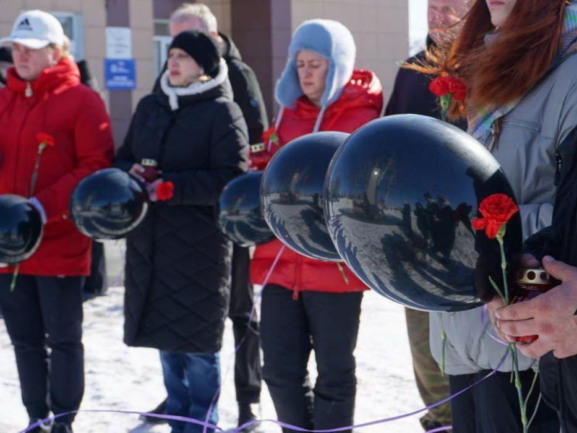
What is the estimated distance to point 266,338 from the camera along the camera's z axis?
339 cm

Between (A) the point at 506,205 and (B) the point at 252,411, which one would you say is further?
(B) the point at 252,411

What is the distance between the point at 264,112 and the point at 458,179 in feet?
9.54

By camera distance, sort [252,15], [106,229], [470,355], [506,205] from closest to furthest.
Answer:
[506,205]
[470,355]
[106,229]
[252,15]

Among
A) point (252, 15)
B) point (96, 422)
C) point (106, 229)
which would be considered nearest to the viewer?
point (106, 229)

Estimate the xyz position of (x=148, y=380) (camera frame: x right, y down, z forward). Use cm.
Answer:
(-75, 88, 466)

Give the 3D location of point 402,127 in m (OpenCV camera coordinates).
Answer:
(0.22, -0.17, 1.65)

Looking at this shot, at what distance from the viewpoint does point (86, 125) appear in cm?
384

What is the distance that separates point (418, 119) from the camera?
1.69 metres

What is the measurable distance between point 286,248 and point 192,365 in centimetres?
80

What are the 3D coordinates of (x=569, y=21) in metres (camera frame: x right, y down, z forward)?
(0.69, -0.48, 2.11)

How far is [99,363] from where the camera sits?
4920 millimetres

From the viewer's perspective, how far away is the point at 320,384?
11.0 ft

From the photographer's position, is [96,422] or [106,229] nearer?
[106,229]

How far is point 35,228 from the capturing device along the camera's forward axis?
3574 millimetres

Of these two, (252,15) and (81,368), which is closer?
(81,368)

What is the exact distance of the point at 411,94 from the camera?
11.7ft

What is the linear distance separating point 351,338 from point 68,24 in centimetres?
1318

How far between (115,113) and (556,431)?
46.4 ft

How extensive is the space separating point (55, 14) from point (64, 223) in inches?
482

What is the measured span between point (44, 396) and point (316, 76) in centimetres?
186

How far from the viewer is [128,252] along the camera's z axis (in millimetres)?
3788

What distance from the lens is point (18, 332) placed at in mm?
3821
